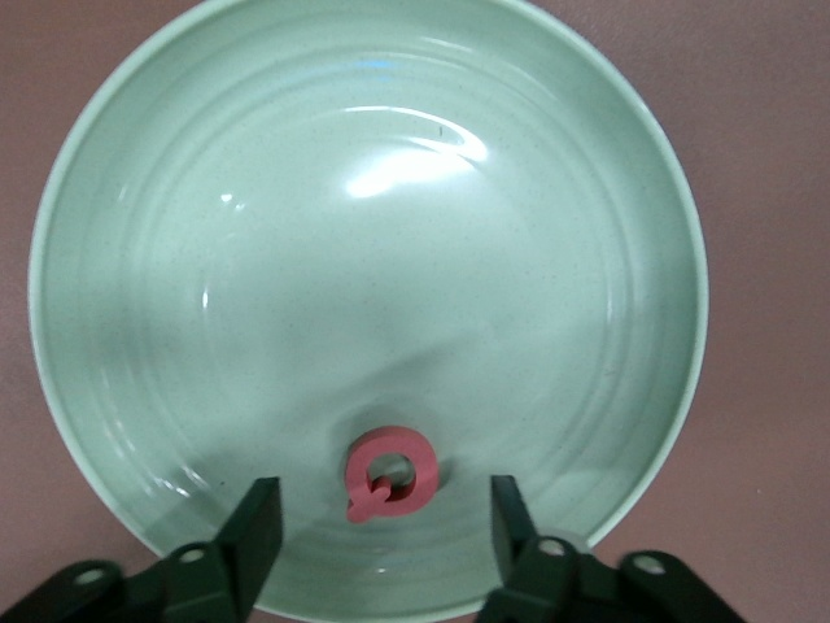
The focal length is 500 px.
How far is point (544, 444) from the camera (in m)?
0.177
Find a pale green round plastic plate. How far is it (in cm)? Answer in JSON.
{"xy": [195, 260], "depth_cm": 16.2}
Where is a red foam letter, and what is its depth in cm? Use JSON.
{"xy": [391, 474], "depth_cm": 17.9}
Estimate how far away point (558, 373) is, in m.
0.172
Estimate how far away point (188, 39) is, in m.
0.132
